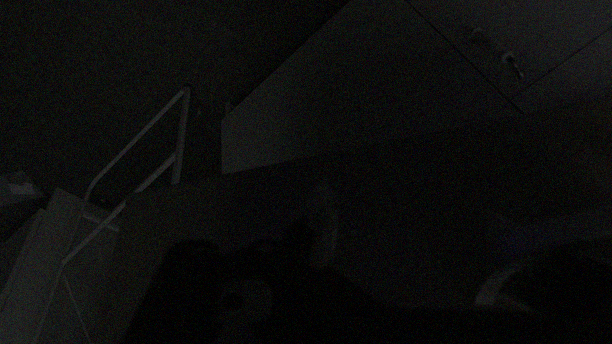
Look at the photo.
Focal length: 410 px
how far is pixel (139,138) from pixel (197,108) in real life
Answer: 19.3 centimetres
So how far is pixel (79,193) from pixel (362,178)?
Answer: 132.8 centimetres
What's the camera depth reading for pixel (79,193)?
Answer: 130.1 centimetres
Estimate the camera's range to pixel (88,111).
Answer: 112.7 centimetres
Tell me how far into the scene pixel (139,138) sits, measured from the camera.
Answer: 119.9 centimetres
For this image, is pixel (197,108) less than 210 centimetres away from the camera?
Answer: Yes
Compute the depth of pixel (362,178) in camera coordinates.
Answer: 19.3 centimetres
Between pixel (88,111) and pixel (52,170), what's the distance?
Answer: 24.6 centimetres
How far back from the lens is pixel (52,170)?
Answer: 122.9 centimetres
